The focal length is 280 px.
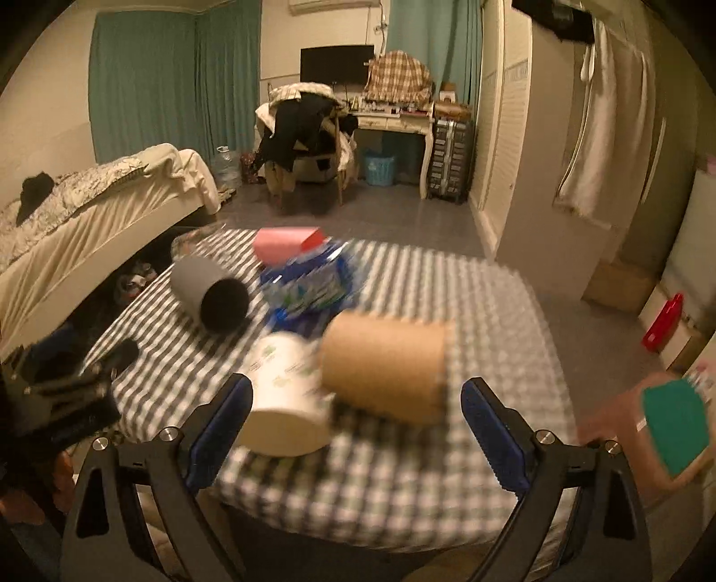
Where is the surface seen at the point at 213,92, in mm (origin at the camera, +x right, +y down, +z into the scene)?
(-1788, -2584, 2331)

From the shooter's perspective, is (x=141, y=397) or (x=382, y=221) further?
(x=382, y=221)

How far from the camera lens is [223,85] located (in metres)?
2.28

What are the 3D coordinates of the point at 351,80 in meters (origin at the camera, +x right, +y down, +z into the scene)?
(-0.062, -2.076, 2.000)

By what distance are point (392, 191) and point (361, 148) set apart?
60.7 centimetres

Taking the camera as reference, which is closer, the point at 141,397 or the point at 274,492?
the point at 274,492

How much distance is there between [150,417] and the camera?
191 millimetres

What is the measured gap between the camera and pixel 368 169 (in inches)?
92.87

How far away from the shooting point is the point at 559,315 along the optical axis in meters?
1.11

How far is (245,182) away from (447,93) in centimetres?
217.7

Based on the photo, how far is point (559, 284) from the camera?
46.69 inches

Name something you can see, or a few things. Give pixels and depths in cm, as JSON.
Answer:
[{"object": "brown paper cup", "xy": [385, 372], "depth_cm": 18.2}]

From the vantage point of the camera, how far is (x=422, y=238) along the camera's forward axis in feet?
5.34

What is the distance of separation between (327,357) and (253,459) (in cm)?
10.6

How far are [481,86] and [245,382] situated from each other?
8.959 feet

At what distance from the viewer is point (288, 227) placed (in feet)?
5.59

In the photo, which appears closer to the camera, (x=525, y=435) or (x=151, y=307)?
(x=525, y=435)

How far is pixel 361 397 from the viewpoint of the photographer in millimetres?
193
